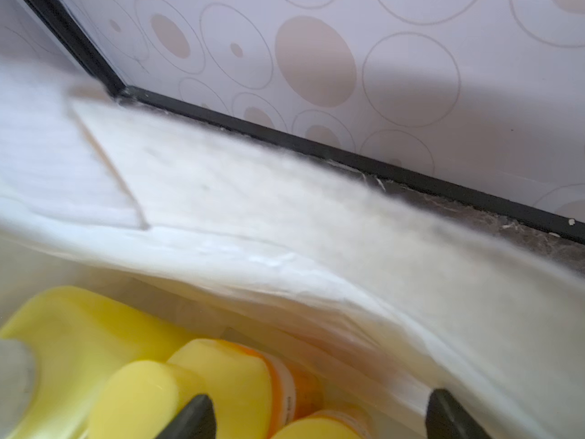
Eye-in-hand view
Query: Determine whether the bottle at (262,392) is within 10 cm of the end-effector fingertips. Answer yes or no.
Result: Yes.
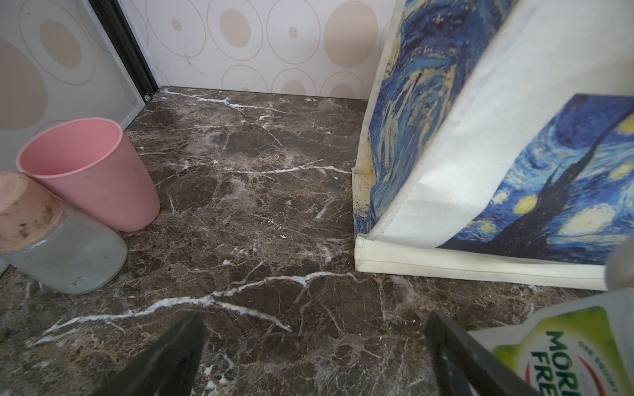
Query: Determine whether the pink cup at (80,158) is within 64 cm of the end-effector fingertips. Answer yes or no.
Result: Yes.
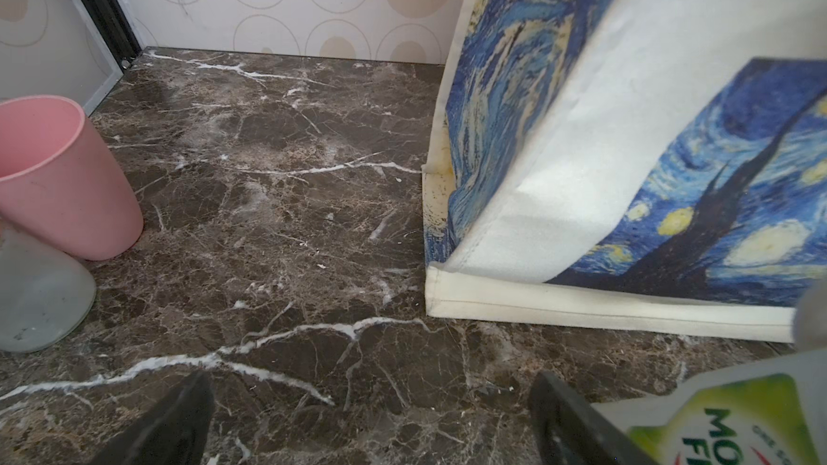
Query: Determine whether the pink cup at (24,156) is within 14 cm of the end-effector fingertips. Answer yes or no.
Result: No.
